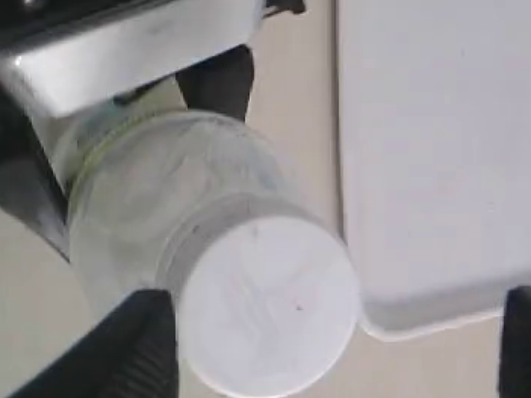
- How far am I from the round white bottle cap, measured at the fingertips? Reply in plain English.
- It measures 3.4 centimeters.
